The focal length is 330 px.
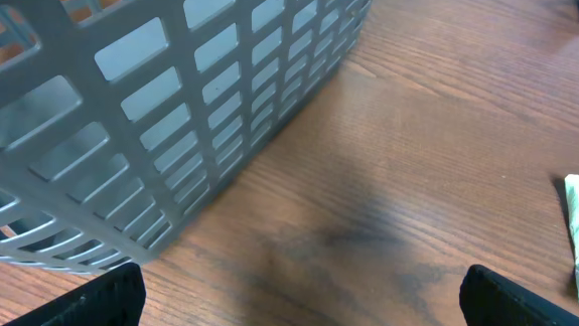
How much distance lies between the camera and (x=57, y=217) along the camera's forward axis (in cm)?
13.7

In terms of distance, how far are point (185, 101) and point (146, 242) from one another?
11.5cm

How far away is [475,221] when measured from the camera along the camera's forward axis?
281 millimetres

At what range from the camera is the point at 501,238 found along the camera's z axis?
0.897 ft

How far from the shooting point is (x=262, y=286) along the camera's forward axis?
0.25 metres

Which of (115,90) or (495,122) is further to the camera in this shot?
(495,122)

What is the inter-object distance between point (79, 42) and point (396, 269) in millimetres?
250

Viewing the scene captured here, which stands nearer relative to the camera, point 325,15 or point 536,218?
point 325,15

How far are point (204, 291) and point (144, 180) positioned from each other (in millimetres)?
116

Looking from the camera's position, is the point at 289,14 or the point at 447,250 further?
the point at 447,250

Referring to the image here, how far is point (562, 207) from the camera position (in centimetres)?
28.9

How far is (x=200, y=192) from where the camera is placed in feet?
0.80

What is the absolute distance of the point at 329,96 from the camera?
0.35 meters

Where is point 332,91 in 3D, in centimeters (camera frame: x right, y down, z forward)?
(4.7, -7.8, 35.6)

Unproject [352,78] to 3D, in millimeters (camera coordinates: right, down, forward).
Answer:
(72, -95, 367)

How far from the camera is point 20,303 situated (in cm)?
24.0

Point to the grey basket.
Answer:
(177,116)

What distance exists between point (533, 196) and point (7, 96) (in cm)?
37.0
